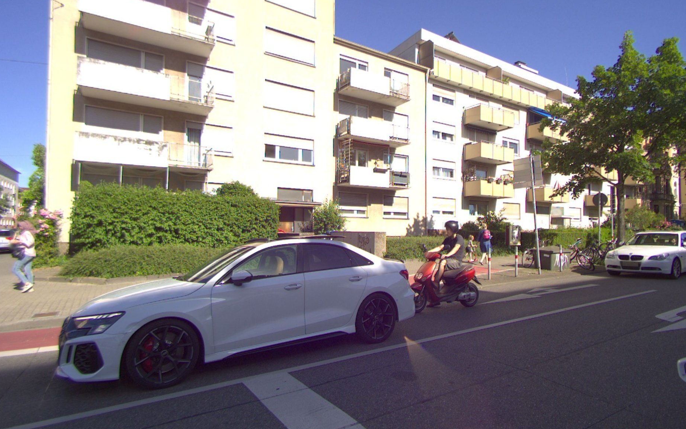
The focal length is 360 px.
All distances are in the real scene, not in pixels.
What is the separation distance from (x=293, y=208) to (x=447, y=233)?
13.9 m

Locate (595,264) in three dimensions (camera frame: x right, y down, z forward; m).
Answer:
(9.87, 1.90, 14.31)

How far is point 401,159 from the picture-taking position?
83.7ft

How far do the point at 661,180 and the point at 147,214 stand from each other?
206ft

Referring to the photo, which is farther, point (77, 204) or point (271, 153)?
point (271, 153)

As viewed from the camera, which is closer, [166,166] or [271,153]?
[166,166]

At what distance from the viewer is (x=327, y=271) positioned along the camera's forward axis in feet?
15.2

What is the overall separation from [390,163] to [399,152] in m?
1.23

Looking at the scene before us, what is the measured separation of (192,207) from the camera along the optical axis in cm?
1338

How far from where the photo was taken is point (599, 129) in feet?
51.9

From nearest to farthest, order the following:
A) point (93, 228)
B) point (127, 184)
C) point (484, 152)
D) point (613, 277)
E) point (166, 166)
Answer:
point (613, 277) → point (93, 228) → point (127, 184) → point (166, 166) → point (484, 152)

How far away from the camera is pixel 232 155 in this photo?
18479 mm

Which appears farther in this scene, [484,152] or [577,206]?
[577,206]

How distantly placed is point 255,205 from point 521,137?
89.8 ft

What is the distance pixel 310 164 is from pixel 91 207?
36.9 ft

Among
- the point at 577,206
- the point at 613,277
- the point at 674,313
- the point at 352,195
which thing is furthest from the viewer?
the point at 577,206

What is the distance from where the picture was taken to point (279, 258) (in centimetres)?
472

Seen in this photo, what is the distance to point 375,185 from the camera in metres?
23.5

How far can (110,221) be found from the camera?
1195 cm

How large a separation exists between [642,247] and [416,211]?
1477 cm

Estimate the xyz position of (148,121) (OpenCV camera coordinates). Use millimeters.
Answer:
(-8832, -4063, 16548)

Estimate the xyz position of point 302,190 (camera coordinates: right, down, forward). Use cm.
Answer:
(-227, -132, 2075)

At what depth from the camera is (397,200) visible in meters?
25.1
